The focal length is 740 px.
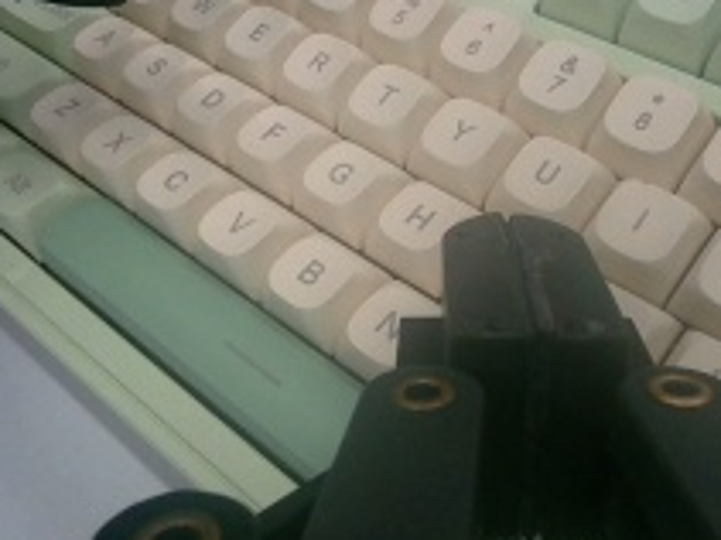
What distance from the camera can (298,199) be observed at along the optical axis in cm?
14.5

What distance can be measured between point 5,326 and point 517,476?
140mm

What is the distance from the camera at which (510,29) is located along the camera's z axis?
14.3cm

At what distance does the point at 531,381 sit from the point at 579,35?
0.308 ft

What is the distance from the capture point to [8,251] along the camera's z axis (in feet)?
0.531

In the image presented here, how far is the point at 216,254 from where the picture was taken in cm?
13.9

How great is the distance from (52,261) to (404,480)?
11.4 cm

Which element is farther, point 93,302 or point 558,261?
point 93,302

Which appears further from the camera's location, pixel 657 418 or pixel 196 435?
pixel 196 435

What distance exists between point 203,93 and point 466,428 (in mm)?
115

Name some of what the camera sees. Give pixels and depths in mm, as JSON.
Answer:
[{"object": "space bar", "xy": [182, 322], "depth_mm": 136}]

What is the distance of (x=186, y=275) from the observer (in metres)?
0.142

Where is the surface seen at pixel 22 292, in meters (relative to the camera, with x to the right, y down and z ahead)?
(-0.066, 0.005, 0.156)

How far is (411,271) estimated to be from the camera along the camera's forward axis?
0.130 meters

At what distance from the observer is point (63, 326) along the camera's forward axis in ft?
0.489

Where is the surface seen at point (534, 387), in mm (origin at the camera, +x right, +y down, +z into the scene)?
(19, 13, 78)

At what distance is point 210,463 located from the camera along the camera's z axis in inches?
5.00
